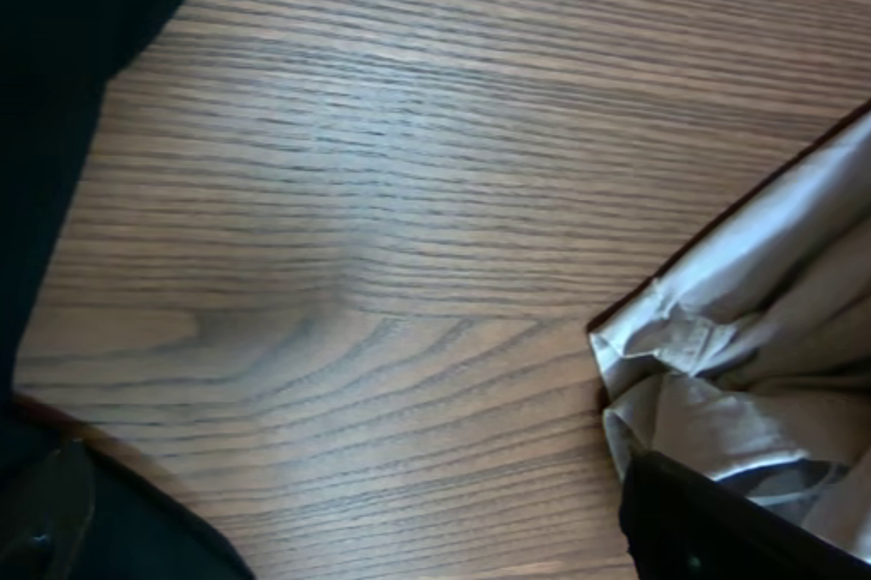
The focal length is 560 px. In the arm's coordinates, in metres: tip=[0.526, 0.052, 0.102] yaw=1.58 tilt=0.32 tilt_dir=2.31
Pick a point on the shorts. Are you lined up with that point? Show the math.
Shorts: pixel (788, 307)
Going straight down, the gripper lands at: (285, 297)
Error right in the picture ≈ 0.202 m
Error up in the picture ≈ -0.011 m
Picture right, in the arm's axes = (cos(yaw), sin(yaw)) = (cos(1.58), sin(1.58)) = (-0.009, 1.000)
Picture up, in the arm's axes = (-sin(yaw), cos(yaw)) = (-1.000, -0.009)
Move = error right × picture right + error up × picture up = 0.202 × (-0.009, 1.000) + (-0.011) × (-1.000, -0.009) = (0.009, 0.202) m
Goal = tip + move = (0.526, 0.052) + (0.009, 0.202) = (0.535, 0.254) m
Length of the move = √(0.009² + 0.202²) = 0.202 m
Lined up (within 0.02 m)? 0.202 ≥ 0.02, so no
